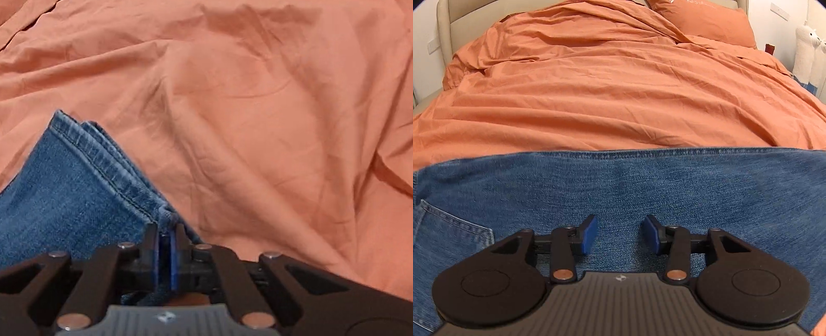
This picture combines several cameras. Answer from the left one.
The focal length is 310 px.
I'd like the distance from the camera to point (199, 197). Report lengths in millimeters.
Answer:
168 millimeters
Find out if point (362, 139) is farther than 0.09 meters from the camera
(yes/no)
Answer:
Yes
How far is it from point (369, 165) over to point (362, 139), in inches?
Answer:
0.5 inches
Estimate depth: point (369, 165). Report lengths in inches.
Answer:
5.5 inches
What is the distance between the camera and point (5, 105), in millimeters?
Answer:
342 millimeters
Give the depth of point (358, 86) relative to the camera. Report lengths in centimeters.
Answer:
15.1 centimeters
